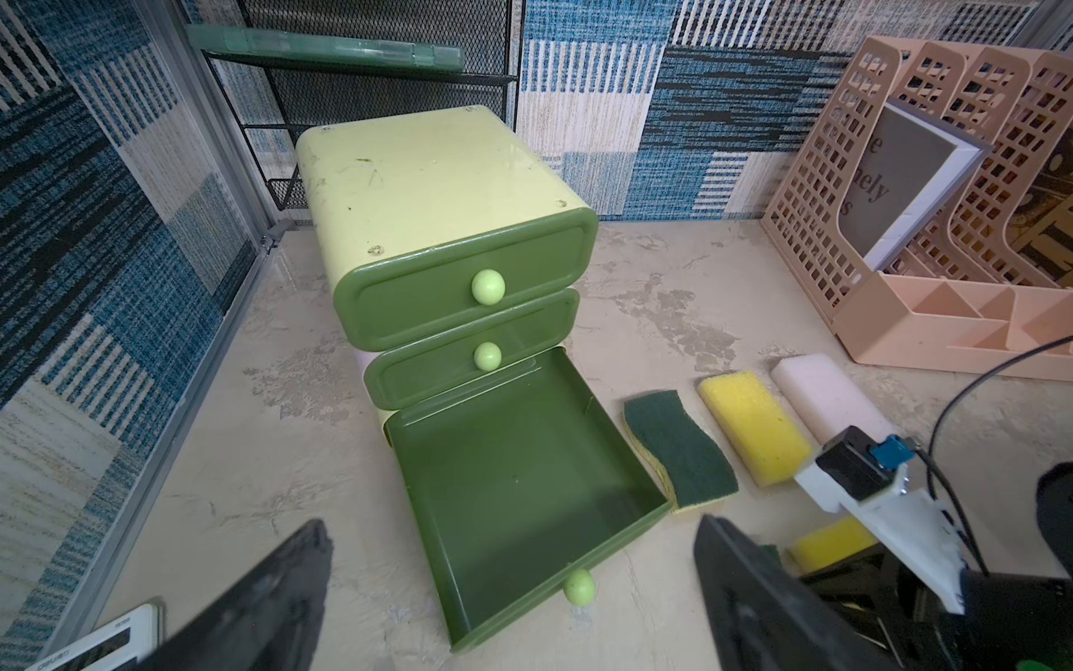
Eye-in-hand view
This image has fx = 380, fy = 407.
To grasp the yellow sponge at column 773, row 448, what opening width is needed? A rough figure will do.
70 millimetres
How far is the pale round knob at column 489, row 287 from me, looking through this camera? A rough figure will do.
270 millimetres
